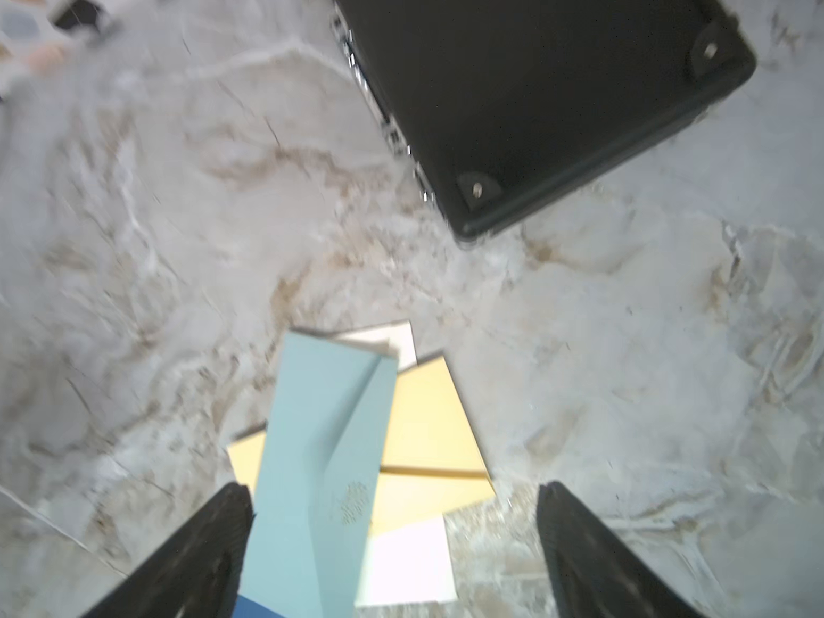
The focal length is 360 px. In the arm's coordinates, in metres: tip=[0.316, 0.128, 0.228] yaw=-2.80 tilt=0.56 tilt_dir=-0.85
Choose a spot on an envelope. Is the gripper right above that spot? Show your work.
Envelope: at (313, 492)
Spot straight below the gripper: (455, 374)
Error right in the image ≈ -0.123 m
Error up in the image ≈ -0.101 m
Image right, in the arm's axes = (cos(yaw), sin(yaw)) = (cos(-2.80), sin(-2.80)) = (-0.942, -0.335)
Image up, in the arm's axes = (-sin(yaw), cos(yaw)) = (0.335, -0.942)
Move = error right * image right + error up * image up = -0.123 * (-0.942, -0.335) + (-0.101) * (0.335, -0.942) = (0.082, 0.136) m
Target = tip + move = (0.316, 0.128) + (0.082, 0.136) = (0.398, 0.264) m
Length of the move = sqrt(0.082^2 + 0.136^2) = 0.159 m
Lined up (within 0.02 m)? 0.159 >= 0.02, so no
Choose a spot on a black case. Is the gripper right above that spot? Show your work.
Black case: at (522, 82)
Spot straight below the gripper: (455, 374)
Error right in the image ≈ 0.049 m
Error up in the image ≈ 0.193 m
Image right, in the arm's axes = (cos(yaw), sin(yaw)) = (cos(-2.80), sin(-2.80)) = (-0.942, -0.335)
Image up, in the arm's axes = (-sin(yaw), cos(yaw)) = (0.335, -0.942)
Move = error right * image right + error up * image up = 0.049 * (-0.942, -0.335) + 0.193 * (0.335, -0.942) = (0.018, -0.198) m
Target = tip + move = (0.316, 0.128) + (0.018, -0.198) = (0.334, -0.070) m
Length of the move = sqrt(0.018^2 + (-0.198)^2) = 0.199 m
Lined up (within 0.02 m)? 0.199 >= 0.02, so no
